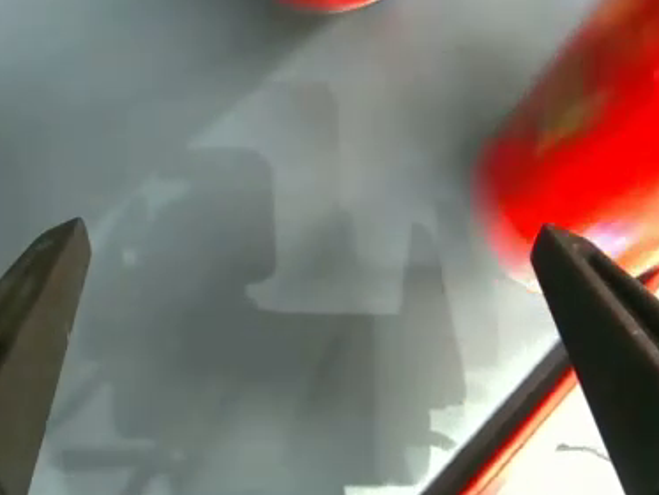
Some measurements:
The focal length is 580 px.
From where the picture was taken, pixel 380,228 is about 199 mm away.
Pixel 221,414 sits 178 mm from the camera.
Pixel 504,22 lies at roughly 226 mm from the camera.
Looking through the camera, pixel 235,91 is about 213 mm away.
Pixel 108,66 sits 215 mm from the camera.
